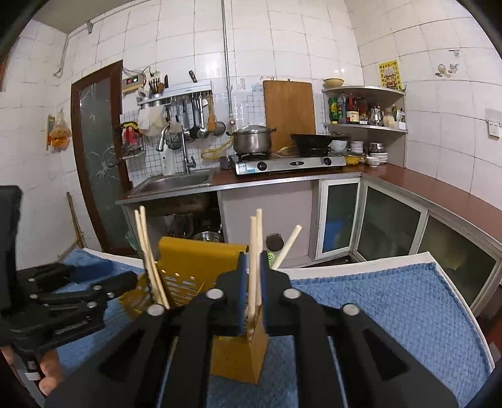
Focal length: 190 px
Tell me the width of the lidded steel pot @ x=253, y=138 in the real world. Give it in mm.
230 mm
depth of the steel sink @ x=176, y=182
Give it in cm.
114.2 cm
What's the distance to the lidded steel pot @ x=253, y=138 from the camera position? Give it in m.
1.103 m
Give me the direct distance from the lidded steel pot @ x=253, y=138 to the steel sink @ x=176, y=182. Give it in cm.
54.5 cm
